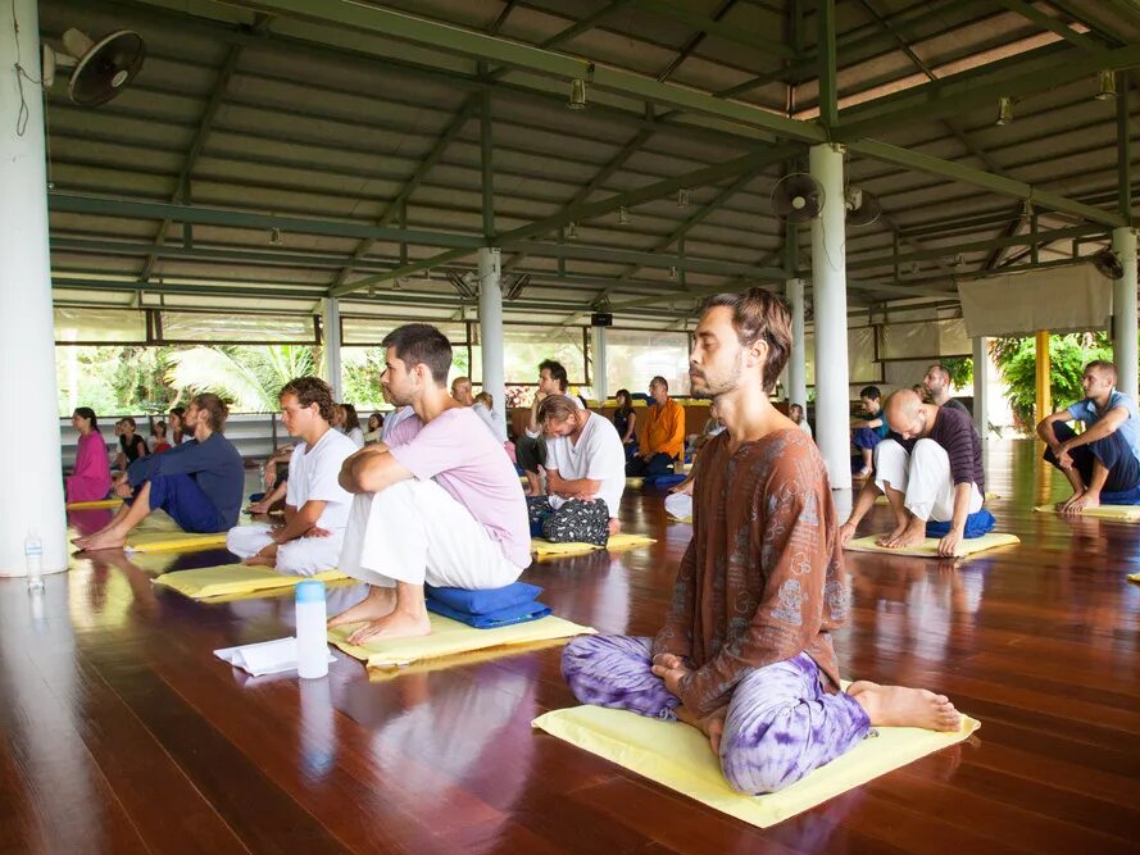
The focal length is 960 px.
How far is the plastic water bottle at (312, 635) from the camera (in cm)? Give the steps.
Opposite edges: (310, 579), (317, 678)
Actual size ≈ 26.3 cm
Size in pixels = √((317 - 310)² + (678 - 579)²) = 99 px
Depth = focal length × actual size / size in pixels = 960 × 26.3 / 99 = 255.0 cm
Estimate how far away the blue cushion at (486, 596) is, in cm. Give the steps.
Opposite edges: (427, 602), (539, 596)
Actual size ≈ 35.3 cm
Size in pixels = √((539 - 427)² + (602 - 596)²) = 112 px
Depth = focal length × actual size / size in pixels = 960 × 35.3 / 112 = 302.6 cm
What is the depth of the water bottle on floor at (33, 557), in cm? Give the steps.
Opposite edges: (32, 531), (33, 591)
Actual size ≈ 26.6 cm
Size in pixels = √((33 - 32)² + (591 - 531)²) = 60 px
Depth = focal length × actual size / size in pixels = 960 × 26.6 / 60 = 425.6 cm
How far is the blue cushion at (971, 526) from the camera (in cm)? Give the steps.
Opposite edges: (925, 535), (996, 519)
Actual size ≈ 35.3 cm
Size in pixels = √((996 - 925)² + (535 - 519)²) = 73 px
Depth = focal length × actual size / size in pixels = 960 × 35.3 / 73 = 464.2 cm
